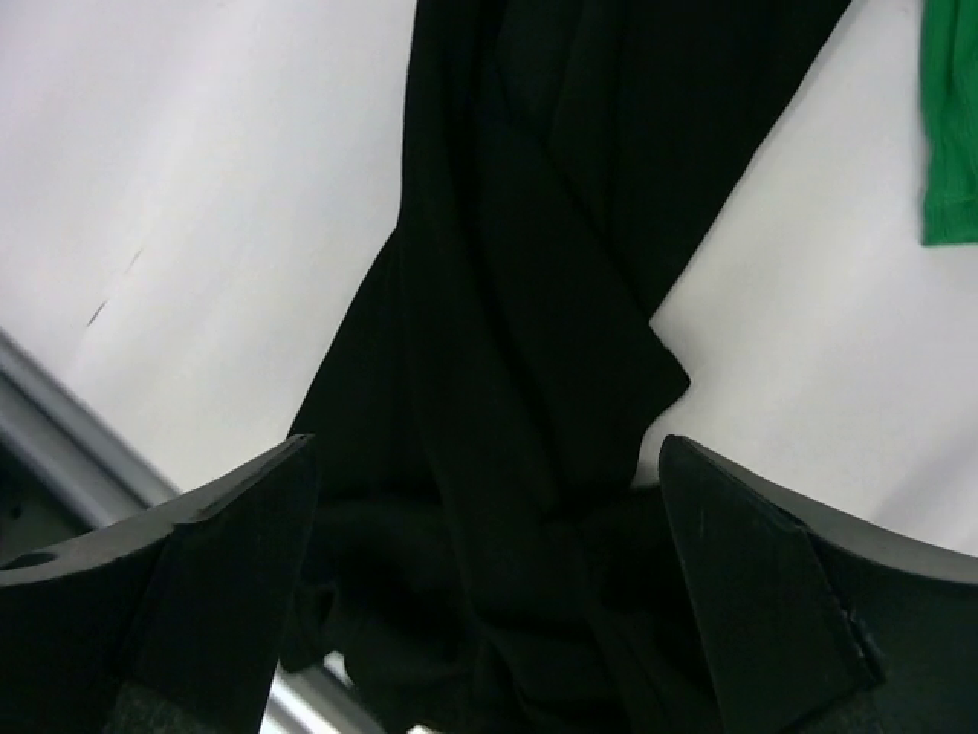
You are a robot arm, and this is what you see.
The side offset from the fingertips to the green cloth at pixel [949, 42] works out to seventeen centimetres to the right.
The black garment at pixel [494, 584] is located eleven centimetres from the end effector's fingertips.
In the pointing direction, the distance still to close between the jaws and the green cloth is fifteen centimetres.
